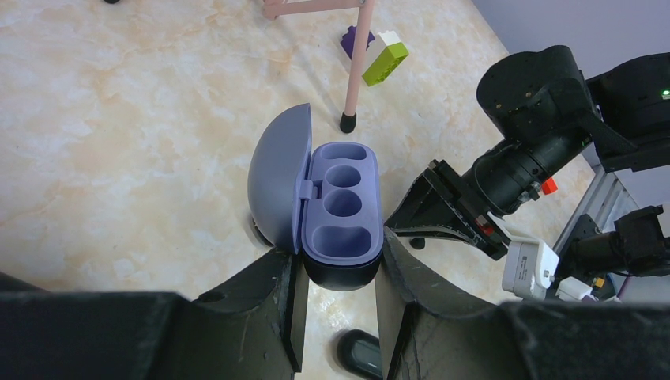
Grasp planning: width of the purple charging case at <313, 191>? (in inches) roughly 2.0 in
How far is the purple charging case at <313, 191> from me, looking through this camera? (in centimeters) roughly 12.1 cm
